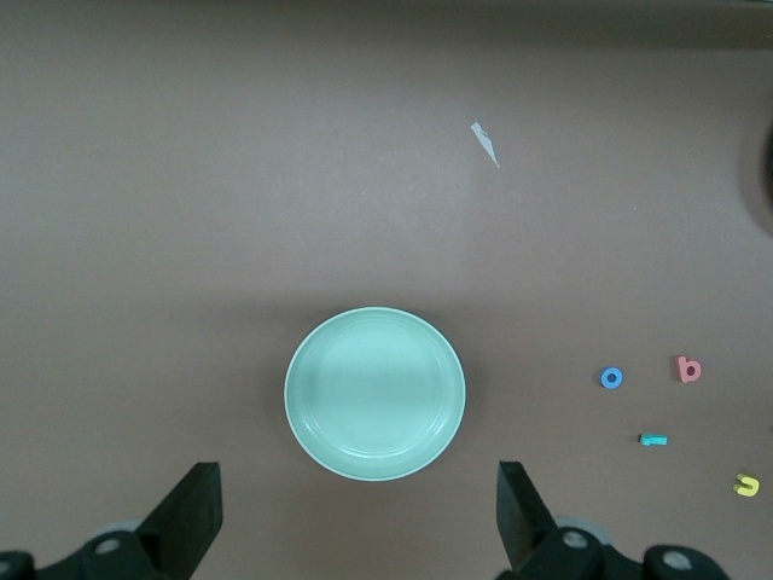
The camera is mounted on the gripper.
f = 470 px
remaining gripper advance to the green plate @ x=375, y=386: 36.7 cm
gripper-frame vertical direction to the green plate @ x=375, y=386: down
